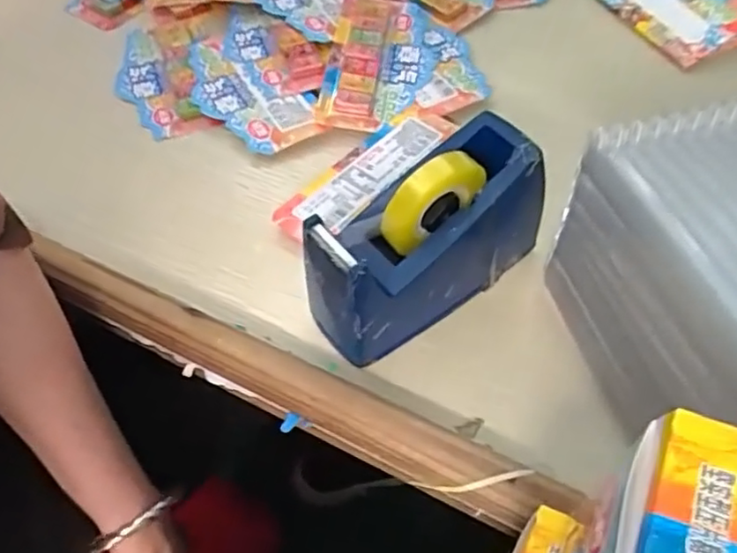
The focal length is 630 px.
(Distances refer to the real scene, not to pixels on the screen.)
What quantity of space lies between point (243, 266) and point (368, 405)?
12.5 cm

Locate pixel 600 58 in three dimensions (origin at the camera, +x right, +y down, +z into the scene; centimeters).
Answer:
(18.2, -17.1, 49.4)

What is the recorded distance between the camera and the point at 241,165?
1.458ft

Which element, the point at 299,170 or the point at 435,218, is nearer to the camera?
the point at 435,218

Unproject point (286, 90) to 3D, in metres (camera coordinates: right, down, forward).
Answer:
(-0.063, -0.142, 0.481)

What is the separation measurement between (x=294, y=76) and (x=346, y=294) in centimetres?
25.8

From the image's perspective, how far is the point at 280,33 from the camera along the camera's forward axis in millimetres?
517

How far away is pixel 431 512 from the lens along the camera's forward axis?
0.892m

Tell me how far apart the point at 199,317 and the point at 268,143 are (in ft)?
0.500

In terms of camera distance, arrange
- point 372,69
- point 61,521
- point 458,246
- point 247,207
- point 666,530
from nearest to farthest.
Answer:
point 666,530, point 458,246, point 61,521, point 247,207, point 372,69

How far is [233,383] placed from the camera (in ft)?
1.120

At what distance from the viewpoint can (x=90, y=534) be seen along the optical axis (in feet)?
1.199

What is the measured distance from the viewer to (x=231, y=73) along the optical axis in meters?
0.494

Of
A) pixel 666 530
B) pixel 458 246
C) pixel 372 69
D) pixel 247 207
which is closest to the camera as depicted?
pixel 666 530

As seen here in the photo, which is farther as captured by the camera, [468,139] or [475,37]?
[475,37]

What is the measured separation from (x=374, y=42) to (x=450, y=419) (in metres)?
0.306

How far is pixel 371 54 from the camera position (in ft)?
1.587

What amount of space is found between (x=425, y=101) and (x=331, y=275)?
0.223m

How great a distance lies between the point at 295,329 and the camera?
36.4cm

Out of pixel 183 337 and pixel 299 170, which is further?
pixel 299 170

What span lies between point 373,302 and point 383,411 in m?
0.060

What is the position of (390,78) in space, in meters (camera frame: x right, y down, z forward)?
(0.016, -0.149, 0.475)

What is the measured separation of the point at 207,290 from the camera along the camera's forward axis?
0.384 m
